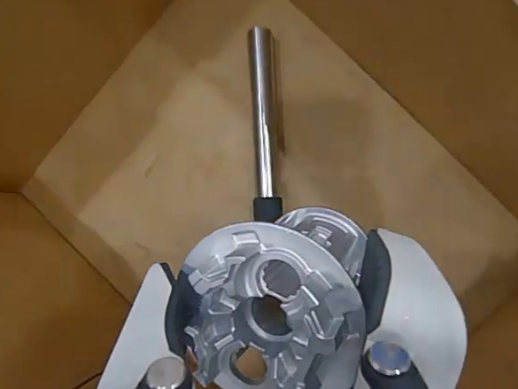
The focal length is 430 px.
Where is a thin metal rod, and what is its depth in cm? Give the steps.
Pixel: (259, 41)
Edges: (260, 26), (267, 196)
Span in pixels = √((267 − 260)² + (196 − 26)²) = 170 px
Actual span ≈ 10.6 cm
Distance from the camera = focal length × actual span / span in pixels = 430 × 10.6 / 170 = 26.8 cm
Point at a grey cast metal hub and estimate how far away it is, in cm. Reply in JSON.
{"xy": [275, 291], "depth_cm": 11.1}
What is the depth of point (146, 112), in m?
0.288
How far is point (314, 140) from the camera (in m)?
0.278
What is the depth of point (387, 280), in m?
0.099
